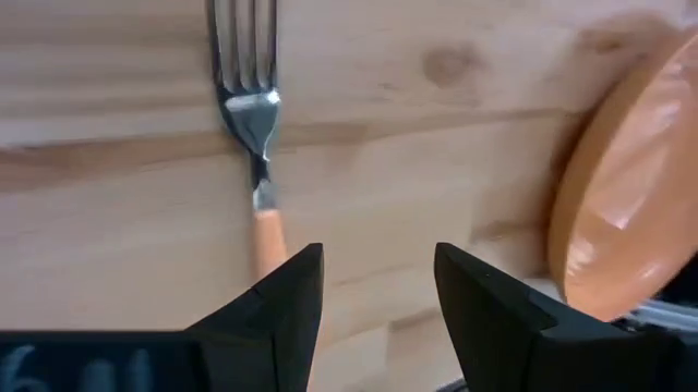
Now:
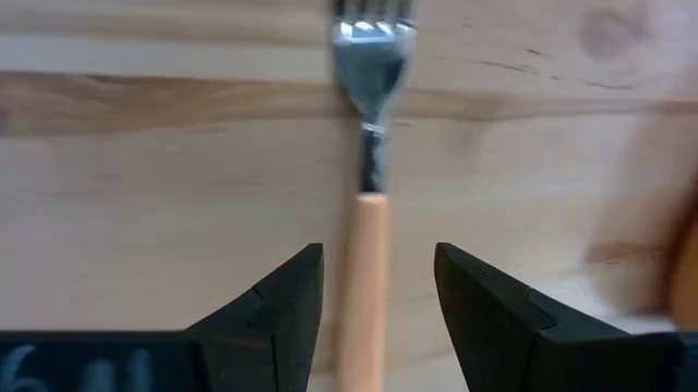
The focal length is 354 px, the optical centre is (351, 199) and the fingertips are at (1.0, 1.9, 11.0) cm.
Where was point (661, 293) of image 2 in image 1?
[542, 260]
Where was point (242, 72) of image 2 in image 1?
[145, 130]
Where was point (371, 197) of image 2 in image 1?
[267, 212]
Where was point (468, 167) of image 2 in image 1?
[349, 179]
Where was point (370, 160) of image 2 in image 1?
[260, 184]
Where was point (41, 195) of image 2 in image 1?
out of view
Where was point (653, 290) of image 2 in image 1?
[536, 258]
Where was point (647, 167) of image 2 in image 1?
[506, 162]
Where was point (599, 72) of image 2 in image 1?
[445, 95]
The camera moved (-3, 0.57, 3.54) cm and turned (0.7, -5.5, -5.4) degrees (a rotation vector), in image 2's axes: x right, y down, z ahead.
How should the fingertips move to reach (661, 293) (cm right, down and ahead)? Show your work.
In image 1: (542, 260)
Lens distortion: small
With the camera's turn undone = (542, 260) rotated by (-0.7, 5.5, 5.4) degrees = (582, 289)
Parallax in x = 582 - 661 = -79 px
Pixels from centre = 582 - 351 = 231 px
Depth = (focal length · move right - pixels from centre · move ahead) / parallax = (354 · (-3) - 231 · 3.54) / (-79) = (-1062 - 817.74) / (-79) = -1879.74 / (-79) = 23.8 cm
Right of the camera ≈ 21.1 cm
Down from the camera ≈ 6.4 cm
From the fingertips = (right, down, depth) - fingertips = (21.1, 6.4, 23.8) - (1.0, 1.9, 11.0) = (20.1, 4.5, 12.8) cm
Would the fingertips close on that exact spot? no
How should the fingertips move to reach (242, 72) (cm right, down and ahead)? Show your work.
In image 1: (145, 130)
Lens distortion: small
With the camera's turn undone = (145, 130) rotated by (-0.7, 5.5, 5.4) degrees = (195, 121)
Parallax in y = 121 - 72 = 49 px
Pixels from centre = 121 - 199 = -78 px
Depth = (focal length · move down - pixels from centre · move ahead) / parallax = (354 · 0.57 - (-78) · 3.54) / 49 = (201.78 - (-276.12)) / 49 = 477.9 / 49 = 9.8 cm
Right of the camera = (x - centre x) · depth / focal length = (242 - 351) · 9.8 / 354 = -3.0 cm
Down from the camera = (y - centre y) · depth / focal length = (72 - 199) · 9.8 / 354 = -3.5 cm
From the fingertips = (right, down, depth) - fingertips = (-3.0, -3.5, 9.8) - (1.0, 1.9, 11.0) = (-4.0, -5.4, -1.2) cm
Would the fingertips close on that exact spot? no
